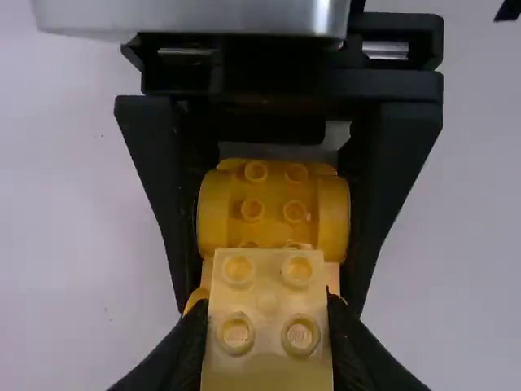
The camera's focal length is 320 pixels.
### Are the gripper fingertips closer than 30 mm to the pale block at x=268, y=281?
Yes.

